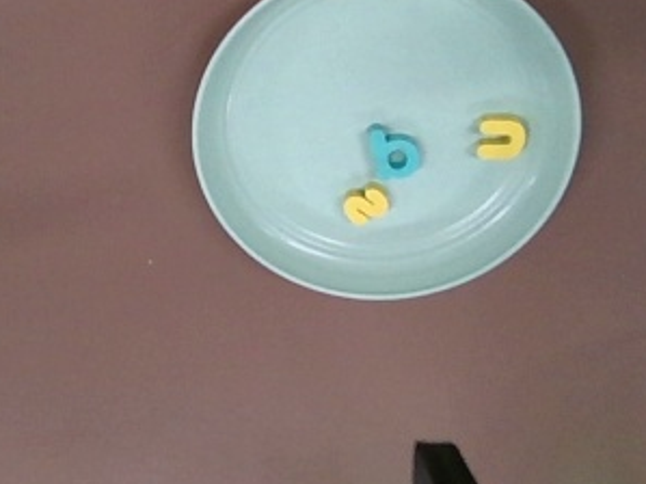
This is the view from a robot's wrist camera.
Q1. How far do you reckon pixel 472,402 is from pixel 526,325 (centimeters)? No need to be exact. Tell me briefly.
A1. Looks like 7 centimeters.

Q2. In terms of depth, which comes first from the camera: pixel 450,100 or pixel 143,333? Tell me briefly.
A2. Pixel 450,100 is in front.

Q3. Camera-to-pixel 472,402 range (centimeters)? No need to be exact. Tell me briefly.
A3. Close to 57 centimeters.

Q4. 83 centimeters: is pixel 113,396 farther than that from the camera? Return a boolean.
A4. false

